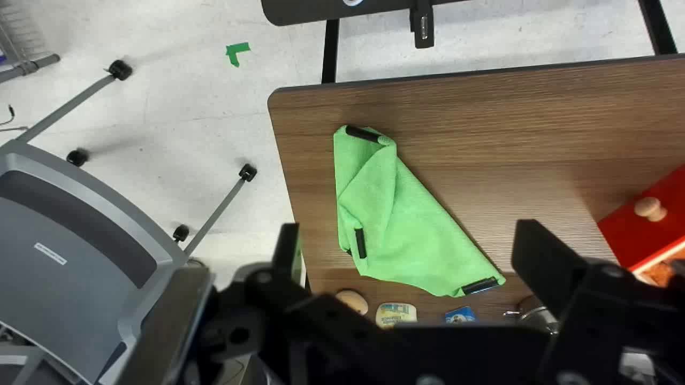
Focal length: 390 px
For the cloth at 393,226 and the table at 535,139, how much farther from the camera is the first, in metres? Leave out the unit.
0.089
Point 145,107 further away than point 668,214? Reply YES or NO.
YES
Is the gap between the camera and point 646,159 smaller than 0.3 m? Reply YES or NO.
NO
